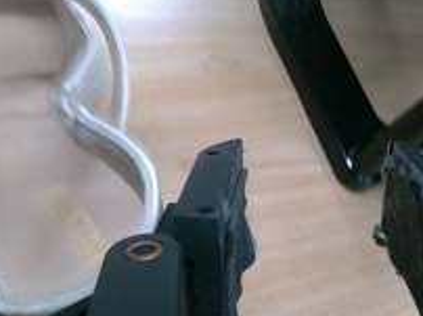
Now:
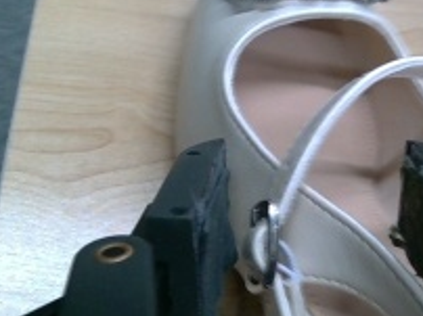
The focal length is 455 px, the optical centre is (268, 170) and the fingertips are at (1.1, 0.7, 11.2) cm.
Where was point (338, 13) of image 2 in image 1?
out of view
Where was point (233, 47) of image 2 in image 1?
out of view
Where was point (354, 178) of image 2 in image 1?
[32, 80]
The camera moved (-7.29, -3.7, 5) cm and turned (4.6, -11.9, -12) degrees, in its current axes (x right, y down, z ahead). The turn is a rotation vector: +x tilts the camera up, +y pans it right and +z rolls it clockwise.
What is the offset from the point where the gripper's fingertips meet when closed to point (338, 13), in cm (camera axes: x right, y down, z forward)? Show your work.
Same point in image 1: out of view, so can't triangulate
Estimated depth ≈ 14.1 cm
Right of the camera = (x - centre x) · depth / focal length = (338 - 268) · 14.1 / 455 = 2.2 cm
Down from the camera = (y - centre y) · depth / focal length = (13 - 170) · 14.1 / 455 = -4.9 cm
From the fingertips = (right, down, depth) - fingertips = (2.2, -4.9, 14.1) - (1.1, 0.7, 11.2) = (1.1, -5.6, 2.9) cm
If I closed now, would that point be between the fingertips? no
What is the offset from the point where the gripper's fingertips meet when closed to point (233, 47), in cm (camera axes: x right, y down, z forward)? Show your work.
Same point in image 1: out of view, so can't triangulate
Estimated depth ≈ 11.8 cm
Right of the camera = (x - centre x) · depth / focal length = (233 - 268) · 11.8 / 455 = -0.9 cm
Down from the camera = (y - centre y) · depth / focal length = (47 - 170) · 11.8 / 455 = -3.2 cm
From the fingertips = (right, down, depth) - fingertips = (-0.9, -3.2, 11.8) - (1.1, 0.7, 11.2) = (-2.0, -3.9, 0.6) cm
If I closed now, would that point be between the fingertips? no
